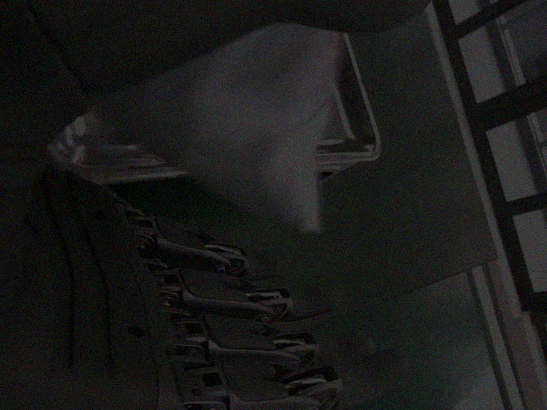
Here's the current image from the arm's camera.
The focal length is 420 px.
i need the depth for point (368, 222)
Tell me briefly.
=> Estimated at 42.8 centimeters.
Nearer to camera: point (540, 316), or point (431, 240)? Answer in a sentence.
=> I'd say point (431, 240).
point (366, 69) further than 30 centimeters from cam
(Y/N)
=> Y
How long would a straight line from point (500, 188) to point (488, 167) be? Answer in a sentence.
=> They're about 16.0 centimeters apart.
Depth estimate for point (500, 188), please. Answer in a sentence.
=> Point (500, 188) sits about 253.9 centimeters away.
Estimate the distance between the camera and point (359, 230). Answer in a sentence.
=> I'd say 41.3 centimeters.
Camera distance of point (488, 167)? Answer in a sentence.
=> It's 258.4 centimeters away.
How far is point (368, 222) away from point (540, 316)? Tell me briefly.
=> About 257.4 centimeters apart.
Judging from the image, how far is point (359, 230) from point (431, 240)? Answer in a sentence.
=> The distance is about 14.8 centimeters.
